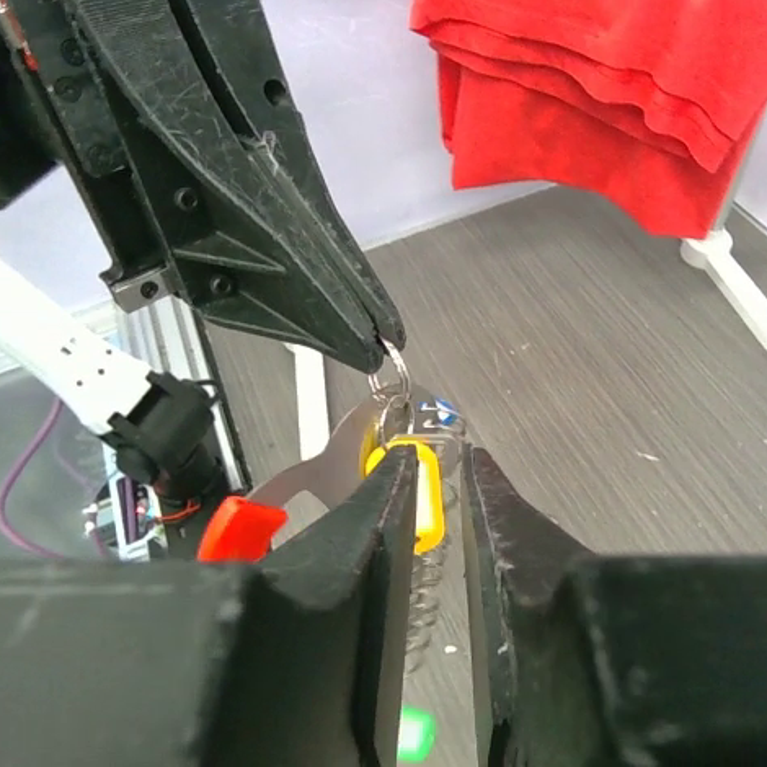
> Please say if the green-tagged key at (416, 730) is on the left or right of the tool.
Easy: left.
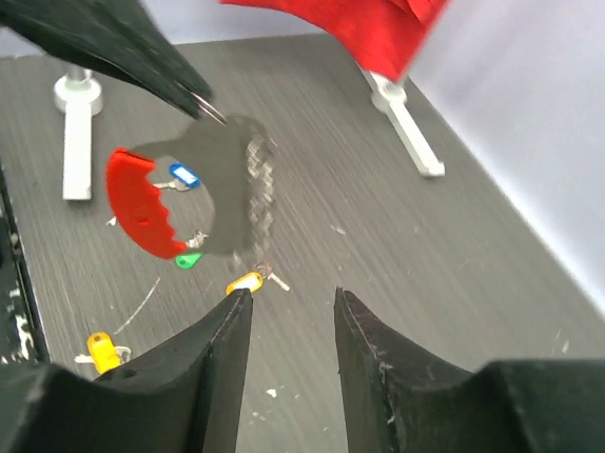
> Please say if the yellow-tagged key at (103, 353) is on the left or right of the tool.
Easy: left.
